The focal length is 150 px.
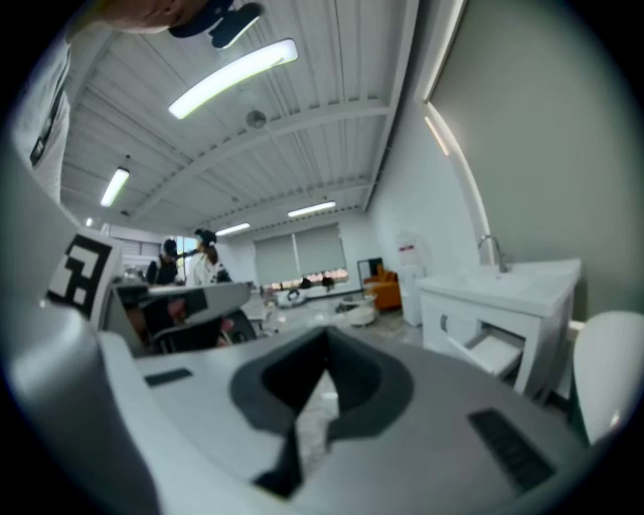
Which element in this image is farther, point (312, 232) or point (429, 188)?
point (312, 232)

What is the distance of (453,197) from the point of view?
107.7cm

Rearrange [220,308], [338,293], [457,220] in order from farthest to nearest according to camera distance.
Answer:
[338,293] > [457,220] > [220,308]

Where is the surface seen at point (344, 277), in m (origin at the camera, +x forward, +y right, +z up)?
(5.052, 0.610, -0.821)

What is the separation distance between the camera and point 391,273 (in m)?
2.991

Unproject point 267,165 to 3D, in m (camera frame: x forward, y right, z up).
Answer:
(2.272, -1.008, 1.483)

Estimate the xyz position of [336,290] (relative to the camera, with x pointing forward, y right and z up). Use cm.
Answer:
(505.2, 34.0, -127.1)

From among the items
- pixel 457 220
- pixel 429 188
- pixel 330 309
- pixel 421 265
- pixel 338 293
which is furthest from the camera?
pixel 338 293

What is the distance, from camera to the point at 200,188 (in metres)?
2.288

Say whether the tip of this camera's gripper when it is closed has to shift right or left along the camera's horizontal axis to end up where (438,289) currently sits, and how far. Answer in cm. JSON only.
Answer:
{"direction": "right", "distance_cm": 72.4}

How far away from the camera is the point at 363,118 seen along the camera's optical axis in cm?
162.2

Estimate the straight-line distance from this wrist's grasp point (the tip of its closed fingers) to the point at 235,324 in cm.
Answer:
162.2

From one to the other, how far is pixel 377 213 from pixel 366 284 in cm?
191.2

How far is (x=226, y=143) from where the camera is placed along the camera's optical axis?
59.54 inches

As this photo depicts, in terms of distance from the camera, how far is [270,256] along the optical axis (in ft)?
17.311

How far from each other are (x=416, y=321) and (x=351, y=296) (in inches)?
104.65

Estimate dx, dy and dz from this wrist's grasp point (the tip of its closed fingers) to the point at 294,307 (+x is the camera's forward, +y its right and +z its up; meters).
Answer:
(4.272, -0.967, -1.595)

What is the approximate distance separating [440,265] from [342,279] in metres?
3.716

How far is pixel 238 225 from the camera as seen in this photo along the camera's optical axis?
3832 millimetres

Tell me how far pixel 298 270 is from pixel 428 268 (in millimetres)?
4131

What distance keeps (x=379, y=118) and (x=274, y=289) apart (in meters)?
5.455

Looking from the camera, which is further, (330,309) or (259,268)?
(259,268)

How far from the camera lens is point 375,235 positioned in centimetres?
454.7

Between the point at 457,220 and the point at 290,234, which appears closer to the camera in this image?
the point at 457,220

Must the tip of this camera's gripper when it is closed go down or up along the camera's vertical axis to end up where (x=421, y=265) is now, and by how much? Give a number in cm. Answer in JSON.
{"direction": "down", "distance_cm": 11.4}

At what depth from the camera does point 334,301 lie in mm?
4345

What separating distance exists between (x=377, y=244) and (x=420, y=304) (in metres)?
2.995
